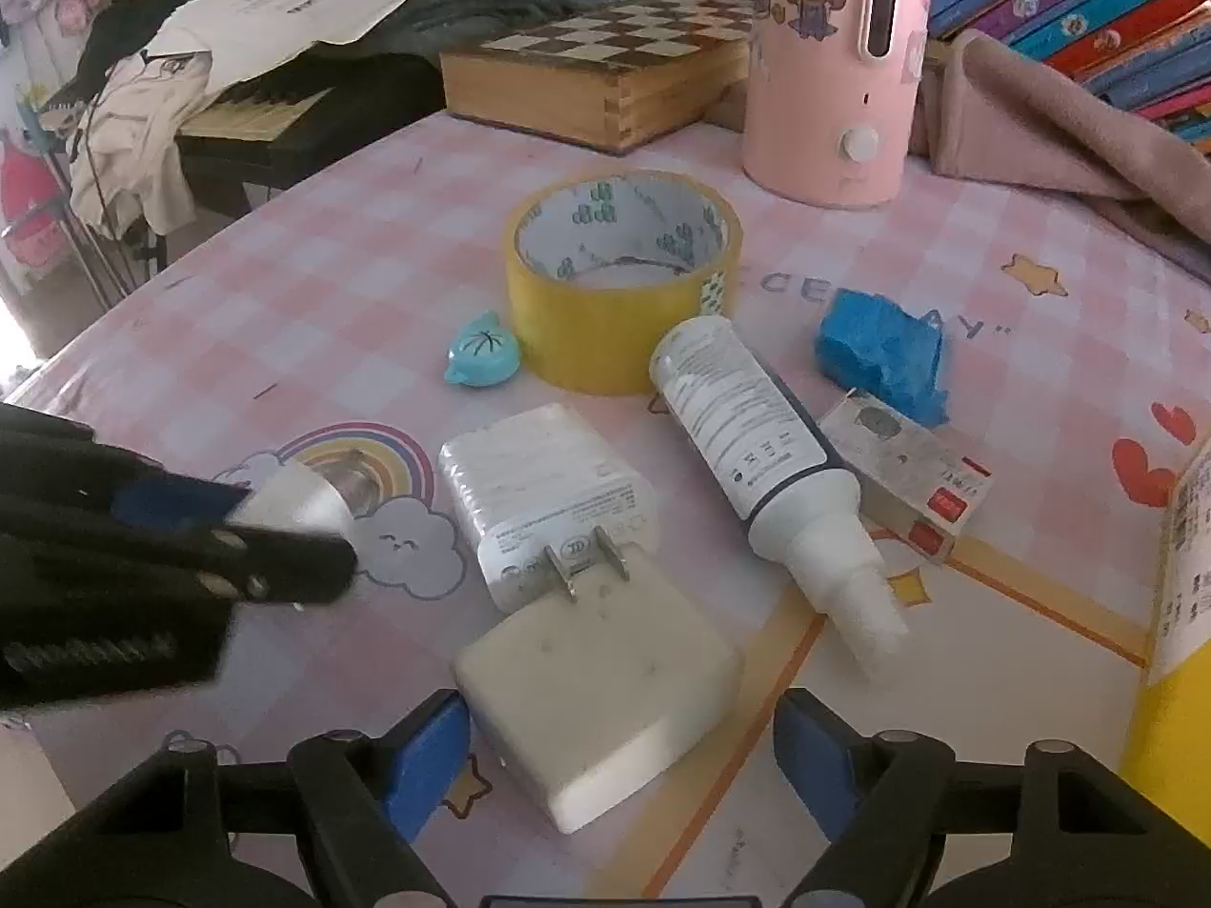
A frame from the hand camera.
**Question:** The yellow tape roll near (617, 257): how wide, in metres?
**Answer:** 0.074 metres

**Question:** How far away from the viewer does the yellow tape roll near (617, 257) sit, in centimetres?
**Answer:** 28.0 centimetres

